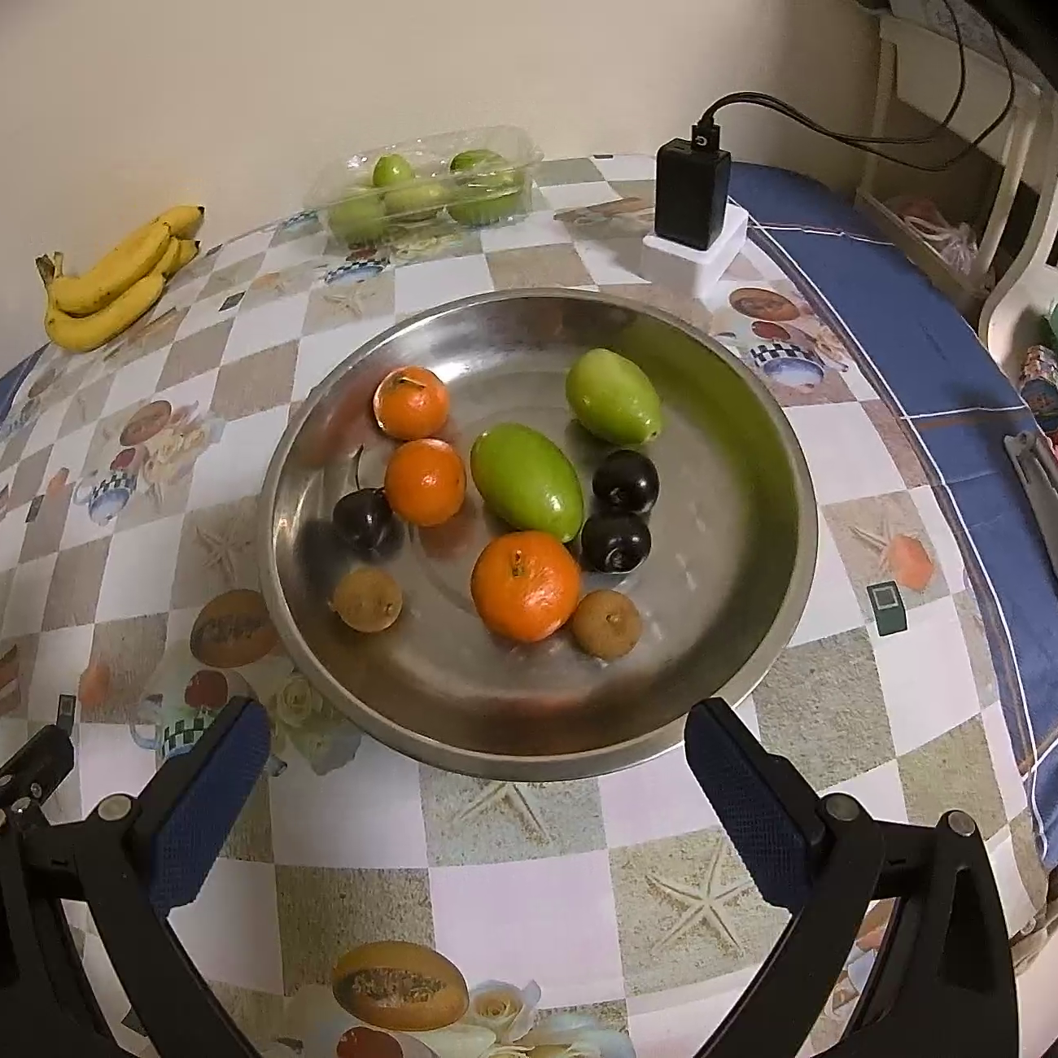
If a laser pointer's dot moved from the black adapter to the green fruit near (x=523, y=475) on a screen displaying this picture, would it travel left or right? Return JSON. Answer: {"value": "left"}
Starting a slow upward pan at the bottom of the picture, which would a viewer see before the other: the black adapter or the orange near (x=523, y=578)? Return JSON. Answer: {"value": "the orange"}
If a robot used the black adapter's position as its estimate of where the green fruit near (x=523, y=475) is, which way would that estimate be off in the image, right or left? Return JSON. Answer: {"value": "right"}
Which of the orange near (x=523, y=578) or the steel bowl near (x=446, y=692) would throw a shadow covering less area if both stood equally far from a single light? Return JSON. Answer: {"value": "the orange"}
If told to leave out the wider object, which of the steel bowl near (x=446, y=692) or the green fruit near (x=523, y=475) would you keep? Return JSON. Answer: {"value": "the green fruit"}
